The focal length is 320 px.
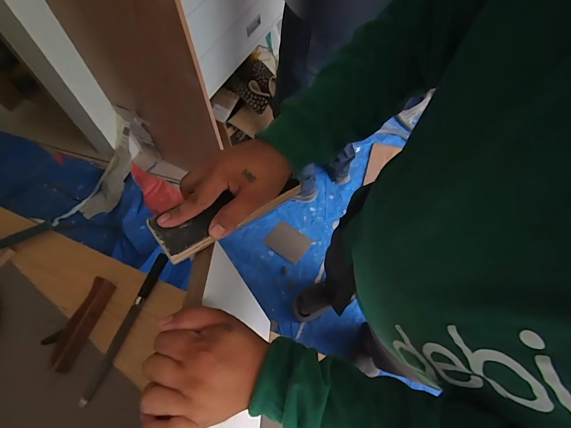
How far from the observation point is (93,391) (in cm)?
64.9

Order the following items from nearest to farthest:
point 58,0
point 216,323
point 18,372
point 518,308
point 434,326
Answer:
point 518,308 → point 434,326 → point 216,323 → point 18,372 → point 58,0

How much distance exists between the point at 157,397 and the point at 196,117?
125.1 centimetres

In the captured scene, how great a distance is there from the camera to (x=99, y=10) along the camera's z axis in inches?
40.09

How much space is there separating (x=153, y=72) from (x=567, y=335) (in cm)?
134.2

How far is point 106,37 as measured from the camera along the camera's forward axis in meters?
1.11

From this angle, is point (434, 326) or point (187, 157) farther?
point (187, 157)

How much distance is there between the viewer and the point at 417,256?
0.923 ft

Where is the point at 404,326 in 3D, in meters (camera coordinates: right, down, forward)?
(0.117, 0.110, 0.318)

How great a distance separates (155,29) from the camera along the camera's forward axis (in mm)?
991

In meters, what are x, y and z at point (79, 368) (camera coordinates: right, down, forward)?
(-0.420, 0.316, 0.661)

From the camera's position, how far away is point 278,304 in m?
1.38

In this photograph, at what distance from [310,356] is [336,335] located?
99.2 centimetres

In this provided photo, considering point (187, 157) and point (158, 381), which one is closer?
point (158, 381)

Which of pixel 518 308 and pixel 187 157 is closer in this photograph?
pixel 518 308

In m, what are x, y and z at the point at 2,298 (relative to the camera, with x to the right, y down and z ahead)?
(-0.670, 0.200, 0.768)

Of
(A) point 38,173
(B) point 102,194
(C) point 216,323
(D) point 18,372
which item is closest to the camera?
(C) point 216,323

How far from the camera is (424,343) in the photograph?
11.75 inches

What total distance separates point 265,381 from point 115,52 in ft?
4.14

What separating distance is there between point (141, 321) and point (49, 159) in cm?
155.1

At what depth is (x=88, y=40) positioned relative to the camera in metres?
1.18

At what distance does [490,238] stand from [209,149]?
154.8 centimetres

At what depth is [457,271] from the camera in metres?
0.24
